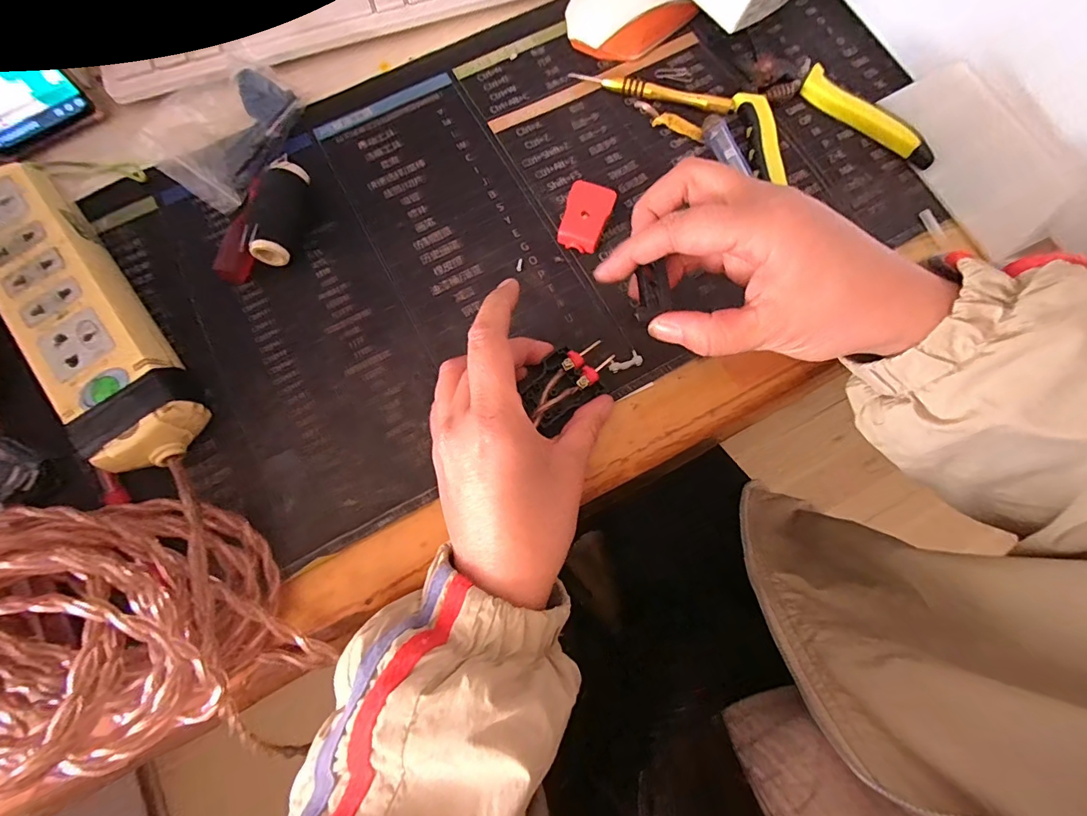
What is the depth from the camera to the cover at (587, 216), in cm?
29.5
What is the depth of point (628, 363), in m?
0.277
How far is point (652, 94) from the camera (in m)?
0.318
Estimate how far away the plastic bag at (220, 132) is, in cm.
30.5
